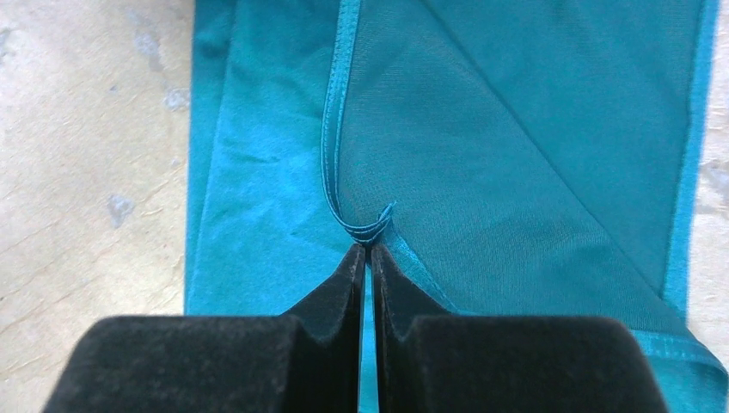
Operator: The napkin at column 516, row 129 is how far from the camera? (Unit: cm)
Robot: roughly 17.2cm
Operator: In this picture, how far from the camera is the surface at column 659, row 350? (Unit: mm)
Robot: roughly 164mm
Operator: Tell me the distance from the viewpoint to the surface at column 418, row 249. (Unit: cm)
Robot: roughly 17.5cm
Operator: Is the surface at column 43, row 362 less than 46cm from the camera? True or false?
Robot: true
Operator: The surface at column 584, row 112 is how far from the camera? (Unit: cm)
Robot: roughly 17.1cm
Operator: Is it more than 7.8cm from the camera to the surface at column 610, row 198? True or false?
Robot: true
